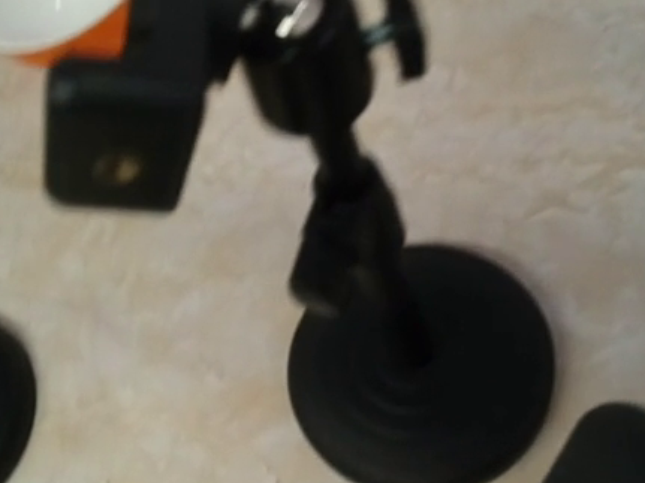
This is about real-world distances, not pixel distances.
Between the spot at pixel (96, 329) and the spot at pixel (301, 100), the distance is ten inches.
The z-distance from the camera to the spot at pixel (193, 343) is fourteen inches.
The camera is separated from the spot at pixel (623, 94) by fourteen inches.
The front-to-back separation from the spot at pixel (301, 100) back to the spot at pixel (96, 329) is nine inches.
